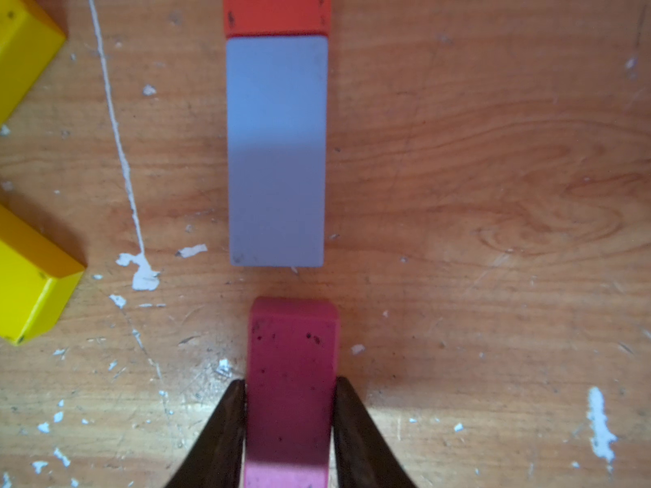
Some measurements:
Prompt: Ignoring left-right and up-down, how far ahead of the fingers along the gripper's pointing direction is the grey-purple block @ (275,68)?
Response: 2.7 cm.

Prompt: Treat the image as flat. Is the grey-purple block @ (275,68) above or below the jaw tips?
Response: Above.

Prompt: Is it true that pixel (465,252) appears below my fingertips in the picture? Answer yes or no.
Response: No.

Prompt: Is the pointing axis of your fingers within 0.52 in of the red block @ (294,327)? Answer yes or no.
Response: No.

